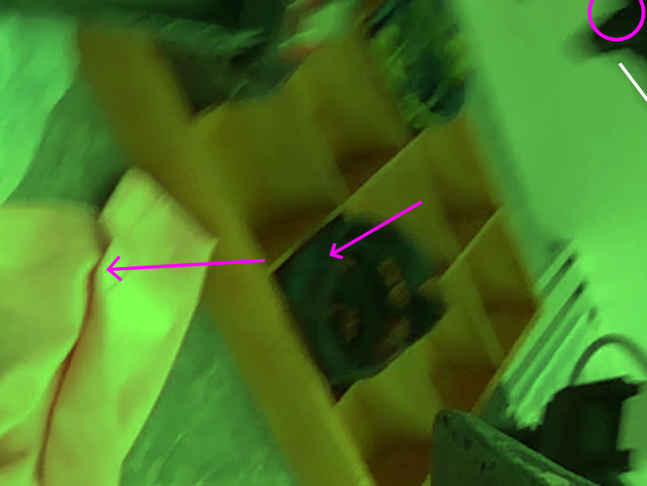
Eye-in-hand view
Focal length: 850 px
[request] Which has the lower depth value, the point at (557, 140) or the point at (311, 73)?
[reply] point at (311, 73)
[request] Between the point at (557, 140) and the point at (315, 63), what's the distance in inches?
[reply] 13.3
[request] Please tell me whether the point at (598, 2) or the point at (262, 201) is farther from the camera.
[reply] point at (598, 2)
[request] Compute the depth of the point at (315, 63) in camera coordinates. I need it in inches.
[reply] 21.2
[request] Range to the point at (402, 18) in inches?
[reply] 22.2
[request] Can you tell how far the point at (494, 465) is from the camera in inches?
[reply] 4.7
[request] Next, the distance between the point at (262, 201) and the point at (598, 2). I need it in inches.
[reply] 15.0
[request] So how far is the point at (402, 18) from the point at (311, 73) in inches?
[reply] 2.8
